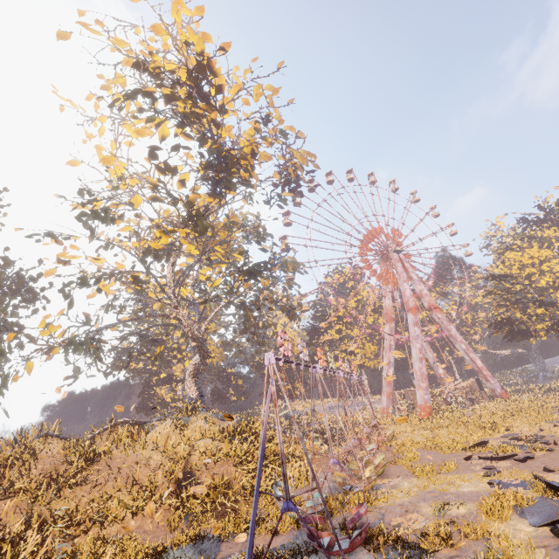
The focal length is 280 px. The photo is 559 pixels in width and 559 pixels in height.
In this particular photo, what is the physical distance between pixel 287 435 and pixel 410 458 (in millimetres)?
10599

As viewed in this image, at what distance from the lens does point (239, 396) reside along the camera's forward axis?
189 ft

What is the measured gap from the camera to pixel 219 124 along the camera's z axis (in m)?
18.7

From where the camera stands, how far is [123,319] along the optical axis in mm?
31547

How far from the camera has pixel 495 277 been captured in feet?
128

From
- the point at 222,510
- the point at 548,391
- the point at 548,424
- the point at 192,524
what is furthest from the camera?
the point at 548,391

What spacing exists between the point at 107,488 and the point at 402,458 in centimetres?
1854

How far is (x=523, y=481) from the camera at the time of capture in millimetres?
11766

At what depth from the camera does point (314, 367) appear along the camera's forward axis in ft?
48.8

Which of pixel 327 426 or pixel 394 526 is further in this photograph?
pixel 327 426

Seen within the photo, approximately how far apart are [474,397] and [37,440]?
51.5m

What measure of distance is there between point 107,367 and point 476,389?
206 feet

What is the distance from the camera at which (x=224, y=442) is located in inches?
683

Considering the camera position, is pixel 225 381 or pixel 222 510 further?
pixel 225 381

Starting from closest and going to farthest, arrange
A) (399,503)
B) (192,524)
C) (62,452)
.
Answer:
(399,503), (192,524), (62,452)

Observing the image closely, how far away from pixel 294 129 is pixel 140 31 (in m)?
9.66

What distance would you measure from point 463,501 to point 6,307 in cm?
2523

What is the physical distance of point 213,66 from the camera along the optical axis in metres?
14.6

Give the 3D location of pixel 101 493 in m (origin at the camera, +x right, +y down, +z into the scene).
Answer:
(-9.49, 11.45, 14.93)

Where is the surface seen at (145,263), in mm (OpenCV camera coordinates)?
(-7802, -940, 16266)

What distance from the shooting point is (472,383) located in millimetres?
43312

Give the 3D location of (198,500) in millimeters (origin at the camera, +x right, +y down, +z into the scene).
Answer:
(-4063, 11134, 14055)

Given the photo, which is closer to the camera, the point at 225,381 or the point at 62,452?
the point at 62,452
